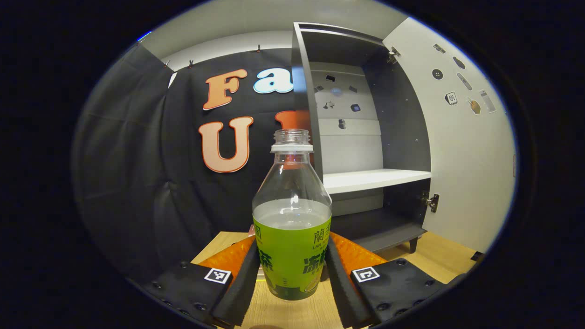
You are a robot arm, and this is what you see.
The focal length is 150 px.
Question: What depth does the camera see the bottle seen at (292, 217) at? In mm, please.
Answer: about 92 millimetres

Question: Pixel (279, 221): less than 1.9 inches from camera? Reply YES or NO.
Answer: NO

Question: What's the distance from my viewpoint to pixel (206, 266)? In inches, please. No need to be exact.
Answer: about 3 inches

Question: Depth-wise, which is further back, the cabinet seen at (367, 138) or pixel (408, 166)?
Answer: the cabinet seen at (367, 138)

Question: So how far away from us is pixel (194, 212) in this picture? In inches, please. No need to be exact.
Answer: about 28 inches

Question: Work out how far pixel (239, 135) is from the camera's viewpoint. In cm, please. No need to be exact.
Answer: about 69 centimetres

